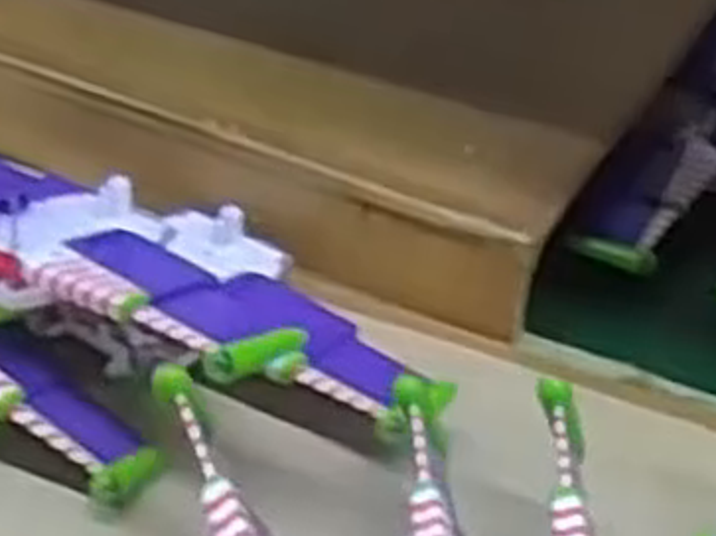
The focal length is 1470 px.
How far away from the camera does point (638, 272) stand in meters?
0.701

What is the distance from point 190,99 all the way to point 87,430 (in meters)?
0.211

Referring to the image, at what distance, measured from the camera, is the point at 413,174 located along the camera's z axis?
2.226 ft

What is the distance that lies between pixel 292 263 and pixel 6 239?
5.38 inches

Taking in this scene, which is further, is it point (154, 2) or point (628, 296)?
point (154, 2)

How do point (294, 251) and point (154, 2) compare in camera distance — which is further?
point (154, 2)

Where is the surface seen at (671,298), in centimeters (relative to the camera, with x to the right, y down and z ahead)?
(15.1, 1.4, 70.9)

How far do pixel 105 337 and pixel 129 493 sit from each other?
3.63 inches

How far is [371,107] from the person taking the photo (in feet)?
2.364

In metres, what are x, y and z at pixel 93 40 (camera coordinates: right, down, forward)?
(-0.138, -0.119, 0.759)

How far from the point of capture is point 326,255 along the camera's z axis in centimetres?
68.1

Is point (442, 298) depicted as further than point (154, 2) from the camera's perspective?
No

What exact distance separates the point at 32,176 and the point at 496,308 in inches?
9.48

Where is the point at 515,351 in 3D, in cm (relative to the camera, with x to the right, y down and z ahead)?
(7.1, 3.7, 66.3)

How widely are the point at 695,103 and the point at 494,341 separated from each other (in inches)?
9.21

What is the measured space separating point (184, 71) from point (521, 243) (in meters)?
0.210

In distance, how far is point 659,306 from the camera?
2.321 feet

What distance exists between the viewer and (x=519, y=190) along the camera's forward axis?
26.25 inches

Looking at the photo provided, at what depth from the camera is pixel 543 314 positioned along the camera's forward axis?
27.78 inches

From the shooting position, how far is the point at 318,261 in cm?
68.3

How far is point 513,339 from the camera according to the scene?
0.661 meters
